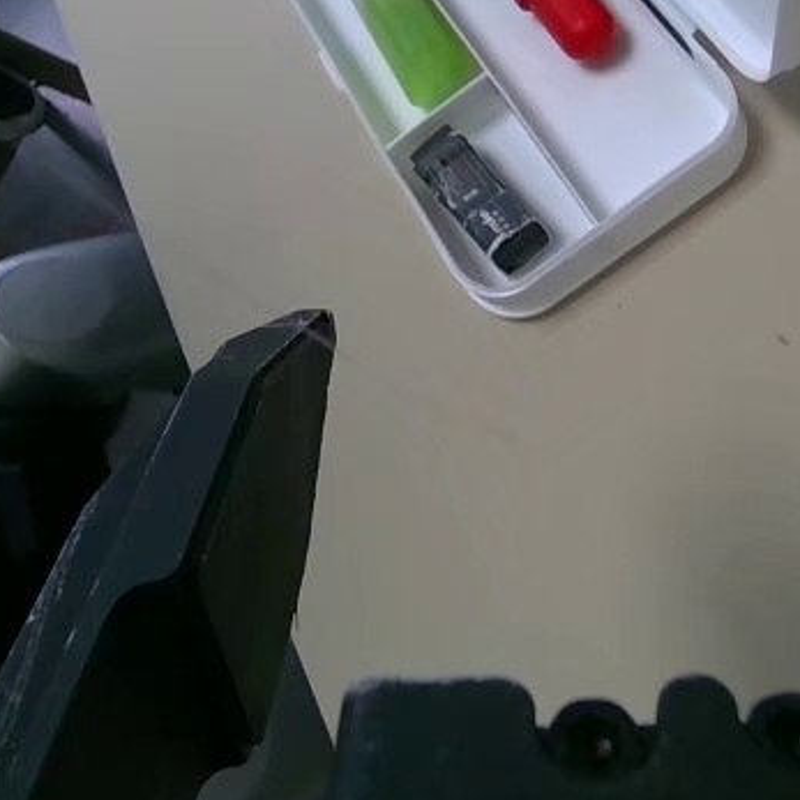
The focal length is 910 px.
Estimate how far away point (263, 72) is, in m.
0.299
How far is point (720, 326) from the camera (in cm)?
21.7
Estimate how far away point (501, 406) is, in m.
0.227
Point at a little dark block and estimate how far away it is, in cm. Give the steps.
Position in the image: (478, 201)
Opposite edges: (456, 223), (503, 179)
Apparent size = √((503 − 456)² + (223 − 179)²) = 64 px
Physical size ≈ 1.7 cm
Depth = focal length × physical size / apparent size = 910 × 1.7 / 64 = 24.2 cm
